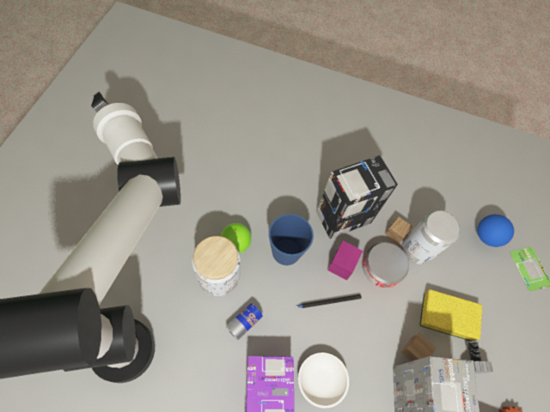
distance from the box @ 355,196 to the battery @ 244,321:
29.2 cm
the battery @ 244,321 camera depth:
74.5 cm
depth at point 125,281:
79.4 cm
the can @ 385,264 z-depth:
80.8 cm
